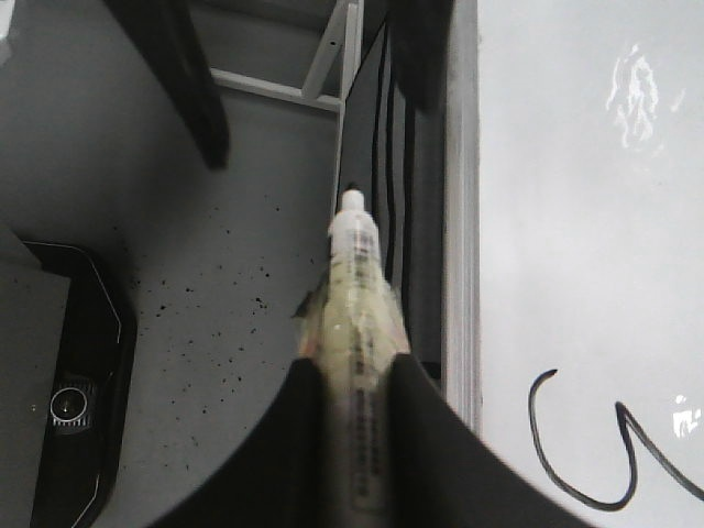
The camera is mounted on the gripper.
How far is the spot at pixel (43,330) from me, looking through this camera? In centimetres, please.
I'd estimate 72.6 cm.

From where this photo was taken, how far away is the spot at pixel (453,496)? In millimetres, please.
Somewhere near 67 mm.

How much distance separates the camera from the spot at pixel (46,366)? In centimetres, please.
I'd estimate 73.9 cm.

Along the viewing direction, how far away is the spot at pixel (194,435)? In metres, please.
I'd say 0.968 m.

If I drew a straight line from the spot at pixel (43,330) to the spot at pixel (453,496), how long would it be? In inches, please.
Just about 31.1 in.

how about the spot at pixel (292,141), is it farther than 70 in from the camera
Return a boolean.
False

